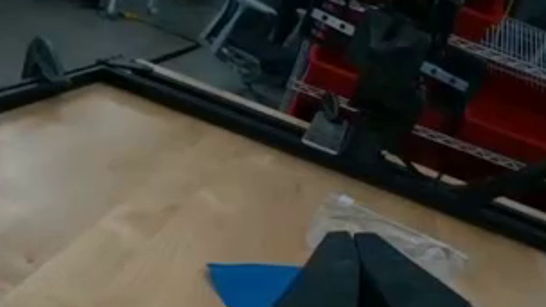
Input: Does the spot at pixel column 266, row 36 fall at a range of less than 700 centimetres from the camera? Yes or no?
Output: yes
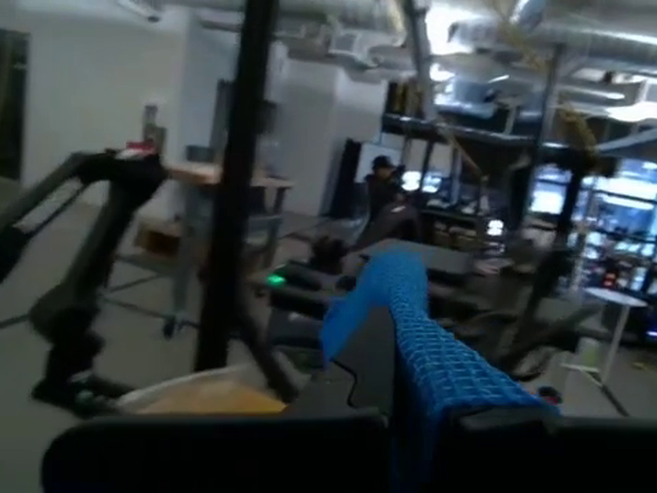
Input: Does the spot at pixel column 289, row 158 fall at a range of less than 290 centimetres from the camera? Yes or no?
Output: no
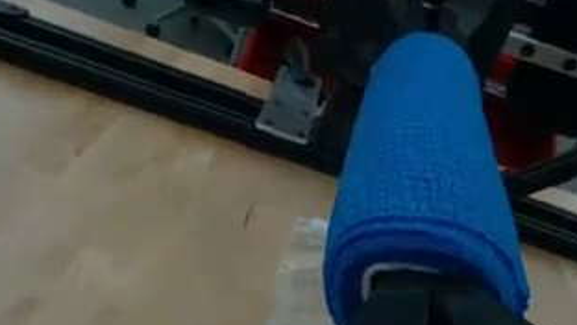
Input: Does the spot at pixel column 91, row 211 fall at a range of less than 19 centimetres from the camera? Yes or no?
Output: no
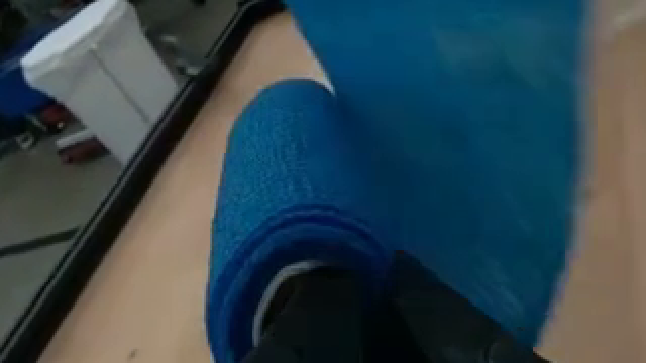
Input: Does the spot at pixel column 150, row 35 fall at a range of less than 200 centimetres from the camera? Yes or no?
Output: no
